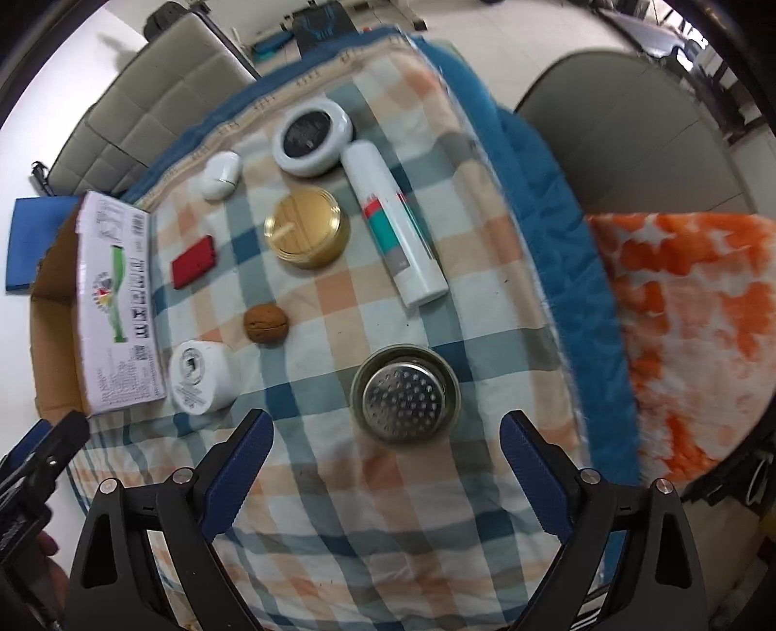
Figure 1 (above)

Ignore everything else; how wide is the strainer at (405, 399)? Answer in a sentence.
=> The strainer at (405, 399) is approximately 74mm in width.
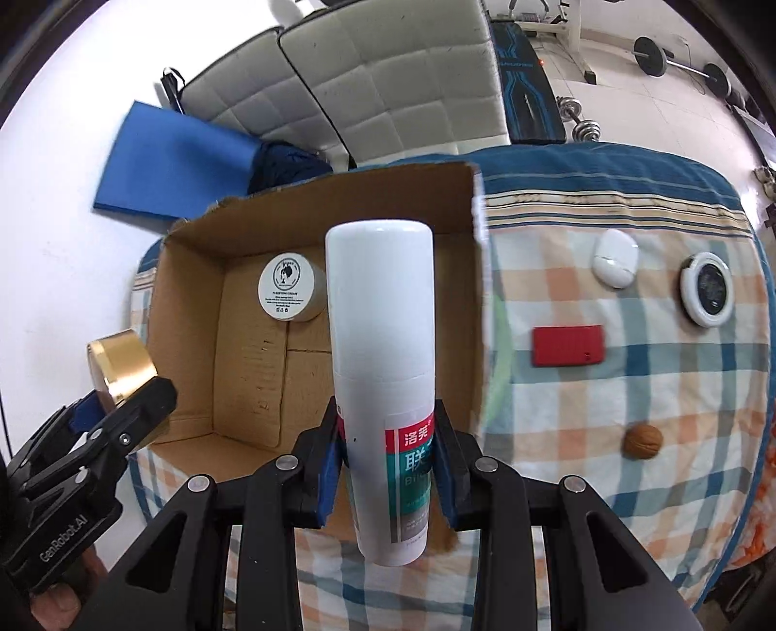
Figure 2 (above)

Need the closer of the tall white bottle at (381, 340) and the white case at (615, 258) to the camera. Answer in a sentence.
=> Of the tall white bottle at (381, 340) and the white case at (615, 258), the shallower in depth is the tall white bottle.
